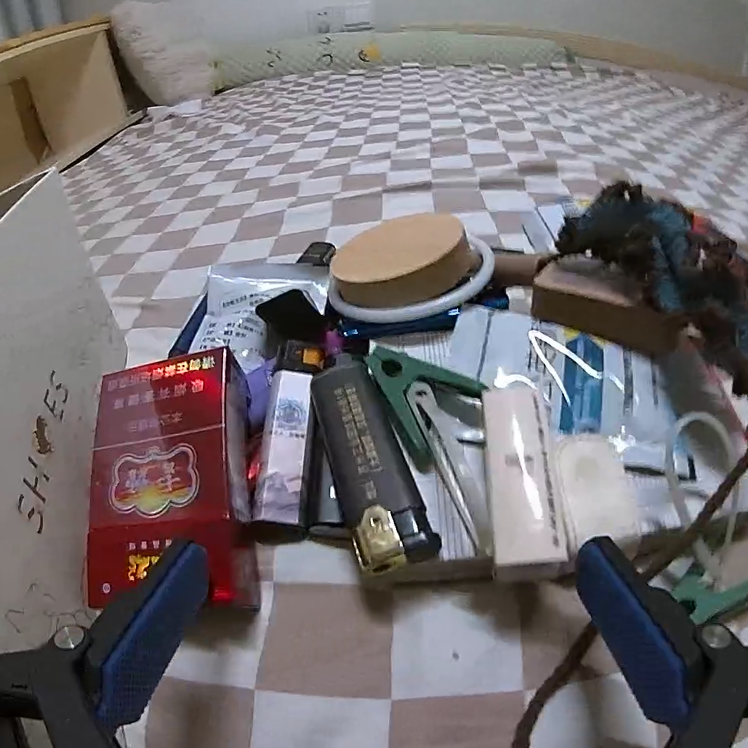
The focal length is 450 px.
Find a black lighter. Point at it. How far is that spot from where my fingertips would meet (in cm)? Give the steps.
Where the fingertips would meet: at (387, 531), depth ≈ 13.1 cm
Black lighter: at (382, 505), depth ≈ 12.9 cm
Ahead = object depth − fingertip depth = 12.9 − 13.1 = -0.2 cm
Right of the fingertips ≈ -0.1 cm
Down from the fingertips ≈ -0.8 cm
Total distance = √(ahead² + right² + down²) = √((-0.2)² + (-0.1)² + (-0.8)²) = 0.8 cm
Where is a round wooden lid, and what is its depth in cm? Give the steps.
Location: (406, 259)
Opposite edges: (335, 279), (467, 243)
Size in the image = √((467 − 335)² + (279 − 243)²) = 137 px
Actual size ≈ 6.2 cm
Distance = focal length × actual size / size in the image = 450 × 6.2 / 137 = 20.4 cm
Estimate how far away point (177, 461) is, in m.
0.131
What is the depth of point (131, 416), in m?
0.139
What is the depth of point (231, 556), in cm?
11.9
